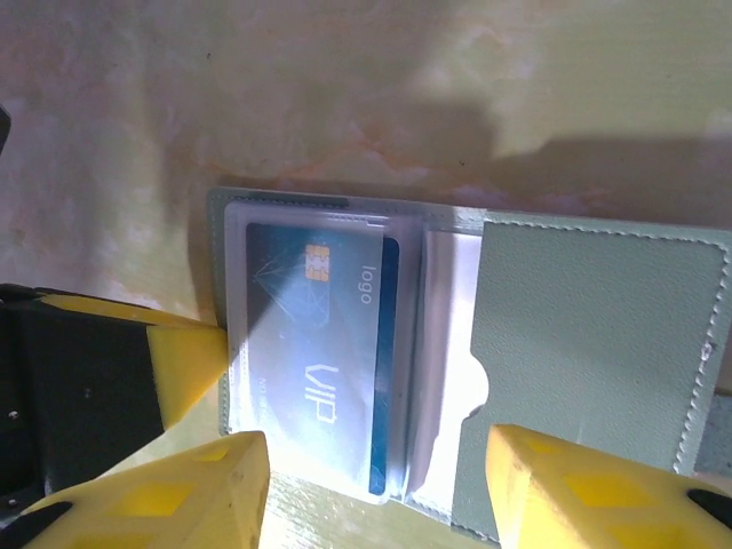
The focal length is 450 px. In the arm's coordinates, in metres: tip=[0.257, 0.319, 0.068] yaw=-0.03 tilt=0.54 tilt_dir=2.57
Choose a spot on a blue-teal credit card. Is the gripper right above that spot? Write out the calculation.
Blue-teal credit card: at (321, 285)
Going straight down, the gripper lands at: (447, 372)
Gap right in the picture ≈ -0.038 m
Gap up in the picture ≈ 0.025 m
Picture right, in the arm's axes = (cos(yaw), sin(yaw)) = (cos(-0.03), sin(-0.03)) = (1.000, -0.030)
Picture up, in the arm's axes = (-sin(yaw), cos(yaw)) = (0.030, 1.000)
Move = gap right · picture right + gap up · picture up = -0.038 · (1.000, -0.030) + 0.025 · (0.030, 1.000) = (-0.037, 0.026) m
Target = tip + move = (0.257, 0.319) + (-0.037, 0.026) = (0.220, 0.345) m
Length of the move = √((-0.037)² + 0.026²) = 0.045 m
Lined up (within 0.02 m)? 0.045 ≥ 0.02, so no
